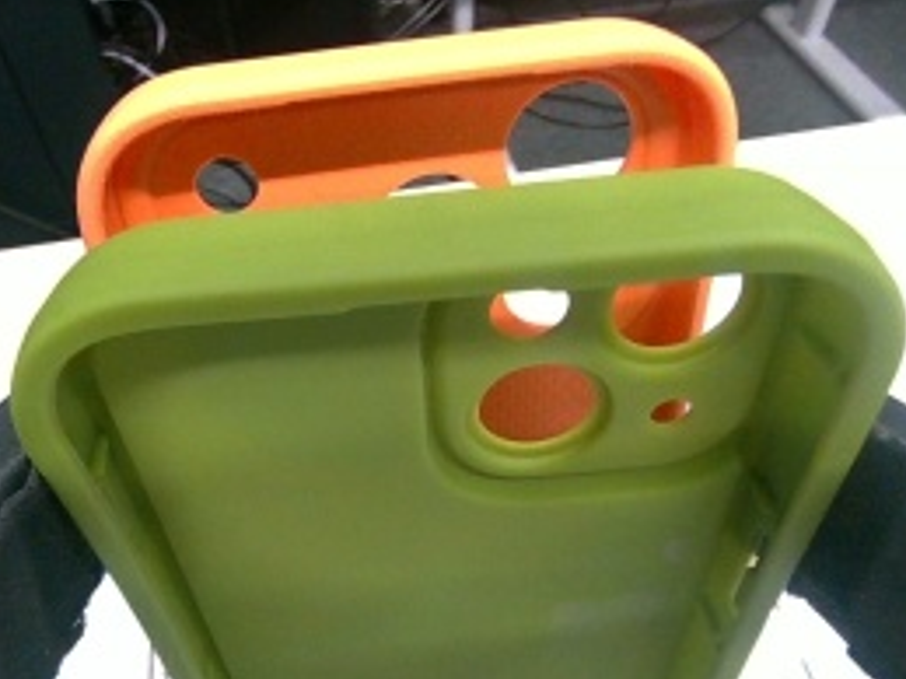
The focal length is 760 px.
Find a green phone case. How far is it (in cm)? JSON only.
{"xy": [435, 593], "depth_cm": 9.2}
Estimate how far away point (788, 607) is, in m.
0.19
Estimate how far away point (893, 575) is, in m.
0.07
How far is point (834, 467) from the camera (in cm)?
7.0
